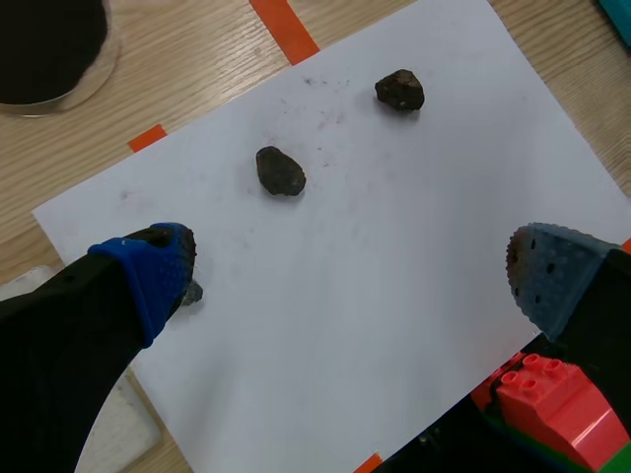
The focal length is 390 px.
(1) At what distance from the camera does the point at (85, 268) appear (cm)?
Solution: The camera is 7.9 centimetres from the point at (85, 268).
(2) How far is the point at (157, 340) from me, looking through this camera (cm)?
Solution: About 19.3 centimetres from the camera.
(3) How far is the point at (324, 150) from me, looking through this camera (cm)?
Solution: Somewhere near 22.1 centimetres.
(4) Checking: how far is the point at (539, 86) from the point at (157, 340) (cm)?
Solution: Around 27.6 centimetres, point to point.
